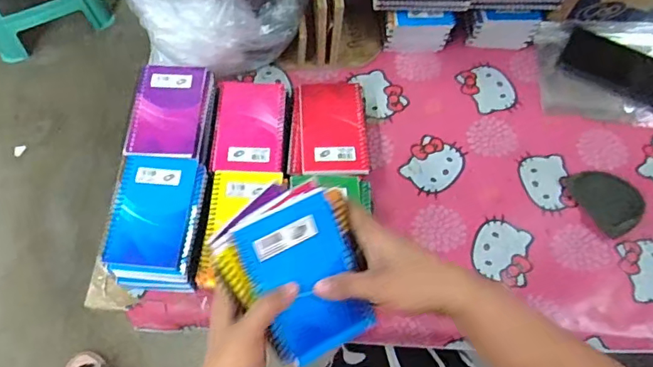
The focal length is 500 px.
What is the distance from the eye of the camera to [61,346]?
120.7 cm

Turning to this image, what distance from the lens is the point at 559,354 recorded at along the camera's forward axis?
14.90 inches

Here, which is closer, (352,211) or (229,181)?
(352,211)

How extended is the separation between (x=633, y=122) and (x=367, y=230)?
52.6 cm

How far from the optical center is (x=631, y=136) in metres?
0.707

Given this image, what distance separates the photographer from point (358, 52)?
711mm

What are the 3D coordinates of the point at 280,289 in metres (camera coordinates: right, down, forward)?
(-0.038, 0.087, 0.411)

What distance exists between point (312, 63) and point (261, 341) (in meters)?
0.431

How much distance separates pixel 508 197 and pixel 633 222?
151 millimetres

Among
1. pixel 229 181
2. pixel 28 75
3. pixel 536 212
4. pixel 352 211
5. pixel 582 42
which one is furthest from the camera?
pixel 28 75

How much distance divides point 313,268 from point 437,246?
0.245 m

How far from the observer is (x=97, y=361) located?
1173 millimetres

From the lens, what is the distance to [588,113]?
74.3 cm

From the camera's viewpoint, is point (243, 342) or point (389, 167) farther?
point (389, 167)

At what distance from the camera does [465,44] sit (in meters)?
0.743

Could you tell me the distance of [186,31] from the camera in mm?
591

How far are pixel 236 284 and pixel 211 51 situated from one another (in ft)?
1.071

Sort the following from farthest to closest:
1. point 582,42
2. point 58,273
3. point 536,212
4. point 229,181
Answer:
point 58,273
point 582,42
point 536,212
point 229,181

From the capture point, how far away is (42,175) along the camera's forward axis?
4.494ft

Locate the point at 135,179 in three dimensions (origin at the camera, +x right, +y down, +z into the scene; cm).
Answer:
(-22.2, -0.5, 57.4)

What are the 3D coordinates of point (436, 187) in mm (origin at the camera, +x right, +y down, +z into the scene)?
(143, 5, 653)

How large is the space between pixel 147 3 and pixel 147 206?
24.2cm

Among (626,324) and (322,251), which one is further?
(626,324)
